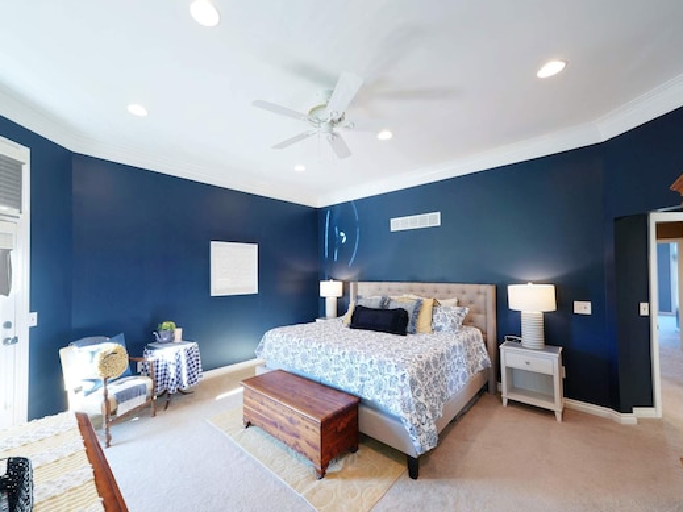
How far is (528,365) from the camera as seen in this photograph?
3143 mm

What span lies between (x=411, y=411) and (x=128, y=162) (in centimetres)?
397

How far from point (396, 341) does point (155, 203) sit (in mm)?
3359

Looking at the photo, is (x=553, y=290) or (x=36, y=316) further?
(x=553, y=290)

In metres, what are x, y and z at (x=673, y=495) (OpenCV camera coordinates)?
(2.14, 1.57, 2.05)

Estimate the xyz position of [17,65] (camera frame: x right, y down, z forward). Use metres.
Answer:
(-2.29, -1.34, 1.87)

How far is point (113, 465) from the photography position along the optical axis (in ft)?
6.77

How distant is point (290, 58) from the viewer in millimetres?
1991

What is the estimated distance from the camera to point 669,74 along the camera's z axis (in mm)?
2497

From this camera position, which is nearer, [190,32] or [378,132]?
[190,32]

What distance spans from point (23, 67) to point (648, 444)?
571 cm

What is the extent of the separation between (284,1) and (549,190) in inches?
130

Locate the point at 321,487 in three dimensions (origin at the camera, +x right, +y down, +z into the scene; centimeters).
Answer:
(-15, 164, 197)

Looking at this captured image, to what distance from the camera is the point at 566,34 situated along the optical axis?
78.7 inches

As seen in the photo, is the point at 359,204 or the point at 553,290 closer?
the point at 553,290

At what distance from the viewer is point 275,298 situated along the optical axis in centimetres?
489

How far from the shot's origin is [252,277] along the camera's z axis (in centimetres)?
451

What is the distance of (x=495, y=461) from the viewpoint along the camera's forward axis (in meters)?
2.35

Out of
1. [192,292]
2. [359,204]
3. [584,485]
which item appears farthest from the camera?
[359,204]

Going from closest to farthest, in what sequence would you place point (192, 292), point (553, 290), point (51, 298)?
point (51, 298) < point (553, 290) < point (192, 292)

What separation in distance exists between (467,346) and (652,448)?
1488mm

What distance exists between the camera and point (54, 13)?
1.53 metres

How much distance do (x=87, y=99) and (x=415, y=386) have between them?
356 centimetres
